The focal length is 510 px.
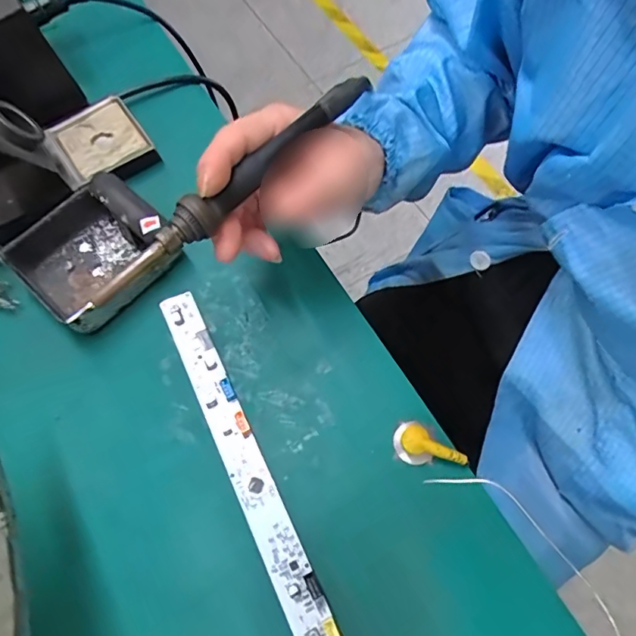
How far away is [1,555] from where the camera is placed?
23.8cm

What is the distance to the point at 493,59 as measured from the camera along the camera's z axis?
0.379 m

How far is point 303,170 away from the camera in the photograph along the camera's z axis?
0.276m

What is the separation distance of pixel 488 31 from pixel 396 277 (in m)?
0.273

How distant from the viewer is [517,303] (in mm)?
459

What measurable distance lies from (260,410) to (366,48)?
1.339 metres

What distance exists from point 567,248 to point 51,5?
42.9cm

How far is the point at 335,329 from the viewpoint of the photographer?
332mm

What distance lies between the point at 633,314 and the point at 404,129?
0.179 meters

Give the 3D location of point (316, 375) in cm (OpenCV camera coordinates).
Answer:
(-0.1, 3.7, 32.3)

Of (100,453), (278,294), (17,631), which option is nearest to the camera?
(17,631)

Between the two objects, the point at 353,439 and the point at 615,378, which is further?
the point at 615,378

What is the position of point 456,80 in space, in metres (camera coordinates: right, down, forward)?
(0.103, -0.177, 0.380)

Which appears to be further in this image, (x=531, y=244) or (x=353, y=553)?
(x=531, y=244)

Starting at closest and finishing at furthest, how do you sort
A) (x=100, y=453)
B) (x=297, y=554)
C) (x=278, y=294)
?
(x=297, y=554) < (x=100, y=453) < (x=278, y=294)

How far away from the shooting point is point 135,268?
0.803ft

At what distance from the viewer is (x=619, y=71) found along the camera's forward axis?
10.36 inches

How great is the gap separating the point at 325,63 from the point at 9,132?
1273mm

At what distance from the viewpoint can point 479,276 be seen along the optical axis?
0.501m

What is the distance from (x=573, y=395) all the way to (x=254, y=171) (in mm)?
328

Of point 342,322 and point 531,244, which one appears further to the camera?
point 531,244

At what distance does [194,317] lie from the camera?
32.9cm

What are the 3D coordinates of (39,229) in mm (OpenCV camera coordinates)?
(-186, -60, 341)
